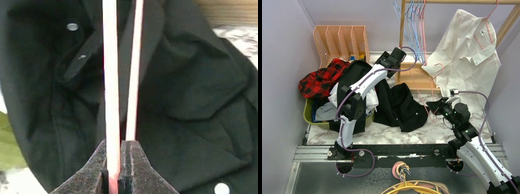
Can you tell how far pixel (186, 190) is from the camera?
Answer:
Its depth is about 27.2 centimetres.
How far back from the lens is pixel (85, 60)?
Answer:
That's 35.3 centimetres.
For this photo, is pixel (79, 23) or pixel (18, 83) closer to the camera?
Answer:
The nearer one is pixel (18, 83).
